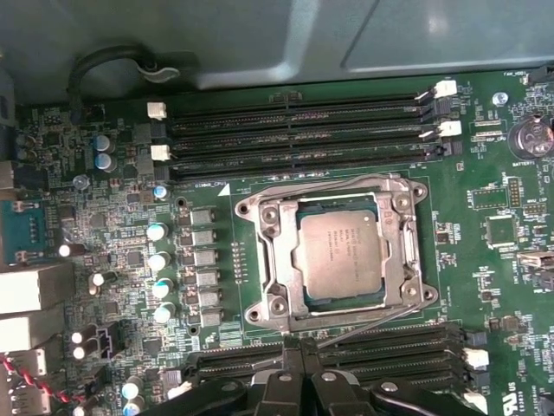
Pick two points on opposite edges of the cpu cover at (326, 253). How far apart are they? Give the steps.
Real size ~ 8.3 cm
Edge pixels: (258, 262), (417, 243)
Size in the image = sqrt((417 - 258)**2 + (262 - 243)**2) = 160 px
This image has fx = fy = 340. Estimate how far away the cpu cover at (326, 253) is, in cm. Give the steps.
Distance = focal length * real size / size in the image = 340 * 8.3 / 160 = 17.6 cm
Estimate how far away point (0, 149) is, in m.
0.163
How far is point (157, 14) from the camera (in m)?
0.121
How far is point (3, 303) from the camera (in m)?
0.144
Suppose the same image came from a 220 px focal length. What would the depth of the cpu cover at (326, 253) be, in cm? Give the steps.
Distance = focal length * real size / size in the image = 220 * 8.3 / 160 = 11.4 cm
